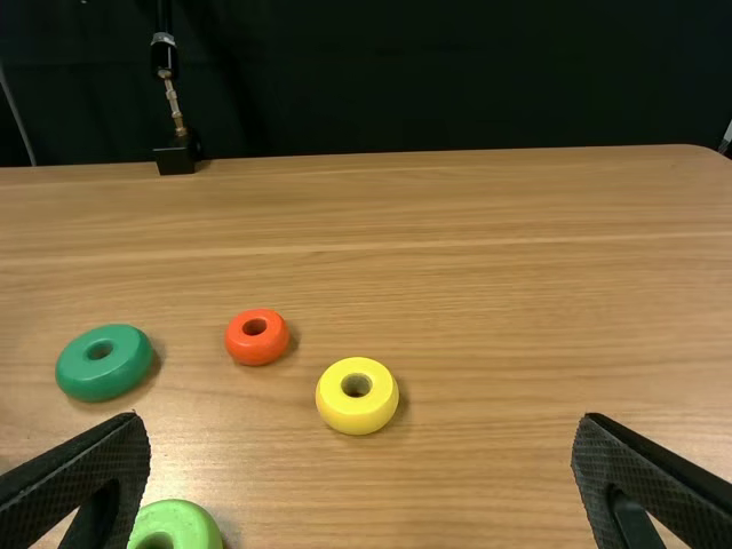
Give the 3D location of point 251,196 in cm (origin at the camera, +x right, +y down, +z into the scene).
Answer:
(-12.3, -9.2, 50.8)

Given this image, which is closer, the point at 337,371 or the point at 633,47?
the point at 337,371

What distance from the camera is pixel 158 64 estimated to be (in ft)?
1.696

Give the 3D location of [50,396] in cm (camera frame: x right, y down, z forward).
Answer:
(-20.1, 7.8, 28.6)

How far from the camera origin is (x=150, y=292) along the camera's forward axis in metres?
0.372

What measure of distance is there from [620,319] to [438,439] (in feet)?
0.577

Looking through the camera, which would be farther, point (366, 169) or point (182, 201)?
point (366, 169)

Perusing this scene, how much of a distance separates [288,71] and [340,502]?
0.552 meters

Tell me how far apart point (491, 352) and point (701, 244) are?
256mm

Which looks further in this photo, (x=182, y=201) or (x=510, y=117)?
(x=510, y=117)

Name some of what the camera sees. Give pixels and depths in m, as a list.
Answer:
- backdrop (458,81): 0.605 m

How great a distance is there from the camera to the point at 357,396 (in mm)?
267

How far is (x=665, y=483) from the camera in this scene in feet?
0.216

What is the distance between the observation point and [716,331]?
31.2 centimetres

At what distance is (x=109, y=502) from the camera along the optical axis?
0.083 metres

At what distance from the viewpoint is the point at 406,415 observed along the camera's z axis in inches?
10.47

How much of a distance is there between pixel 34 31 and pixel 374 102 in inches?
17.68

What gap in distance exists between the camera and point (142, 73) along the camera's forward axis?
59.7 cm
